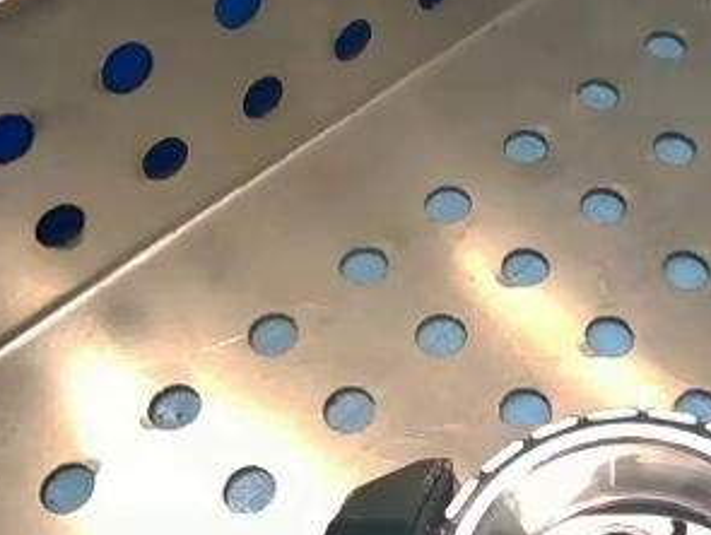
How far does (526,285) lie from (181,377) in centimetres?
4.7

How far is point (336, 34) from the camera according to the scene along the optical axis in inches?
5.50

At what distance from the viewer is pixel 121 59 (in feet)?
0.395

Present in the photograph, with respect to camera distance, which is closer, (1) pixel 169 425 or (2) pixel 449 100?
(1) pixel 169 425

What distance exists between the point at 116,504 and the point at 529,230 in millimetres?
66

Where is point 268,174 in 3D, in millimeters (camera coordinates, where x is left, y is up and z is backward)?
(12, 13, -145)

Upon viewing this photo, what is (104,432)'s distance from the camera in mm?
125

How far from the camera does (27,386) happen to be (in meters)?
0.129

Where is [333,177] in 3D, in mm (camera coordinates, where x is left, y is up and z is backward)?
(3, 13, -144)

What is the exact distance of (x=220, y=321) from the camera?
132 millimetres

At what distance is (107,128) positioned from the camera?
0.408ft

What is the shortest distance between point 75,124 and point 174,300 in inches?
1.04

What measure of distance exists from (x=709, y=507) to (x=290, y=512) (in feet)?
0.169

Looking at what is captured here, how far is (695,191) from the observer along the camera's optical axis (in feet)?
0.448

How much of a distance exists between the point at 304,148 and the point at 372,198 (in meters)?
0.014

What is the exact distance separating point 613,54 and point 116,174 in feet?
0.259

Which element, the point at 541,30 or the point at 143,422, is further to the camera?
the point at 541,30

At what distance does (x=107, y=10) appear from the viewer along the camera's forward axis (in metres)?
0.116

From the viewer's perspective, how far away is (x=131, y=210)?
13.4 centimetres

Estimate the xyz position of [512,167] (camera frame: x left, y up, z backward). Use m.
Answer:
(-0.023, 0.015, -0.142)
